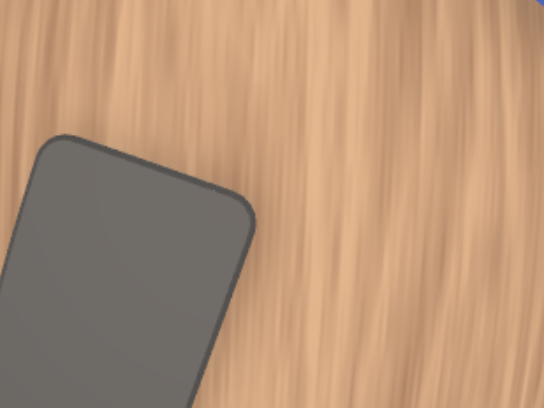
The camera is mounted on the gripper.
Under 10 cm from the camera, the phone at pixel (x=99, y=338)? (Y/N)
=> N
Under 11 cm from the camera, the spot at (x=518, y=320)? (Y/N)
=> N
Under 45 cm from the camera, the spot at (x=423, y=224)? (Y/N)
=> Y
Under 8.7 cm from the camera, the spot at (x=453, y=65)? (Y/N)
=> N
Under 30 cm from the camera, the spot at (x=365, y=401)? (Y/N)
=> Y
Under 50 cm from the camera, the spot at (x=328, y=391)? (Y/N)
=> Y
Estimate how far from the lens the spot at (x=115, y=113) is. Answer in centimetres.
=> 18.1
